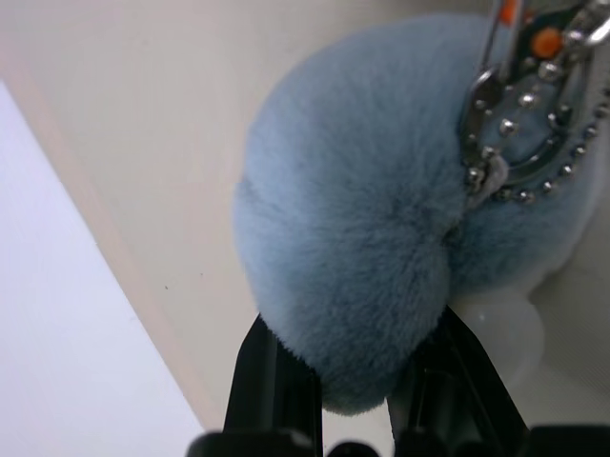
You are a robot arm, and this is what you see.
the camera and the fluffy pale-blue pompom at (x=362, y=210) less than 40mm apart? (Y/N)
N
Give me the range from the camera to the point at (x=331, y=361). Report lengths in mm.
62mm, roughly.
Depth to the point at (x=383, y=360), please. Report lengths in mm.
Close to 63mm.
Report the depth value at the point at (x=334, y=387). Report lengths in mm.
Depth: 62mm.
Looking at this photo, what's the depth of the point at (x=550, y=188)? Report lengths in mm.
Maybe 63mm.
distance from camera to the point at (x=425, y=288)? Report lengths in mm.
About 61mm.
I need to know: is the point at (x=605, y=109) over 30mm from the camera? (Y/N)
Y
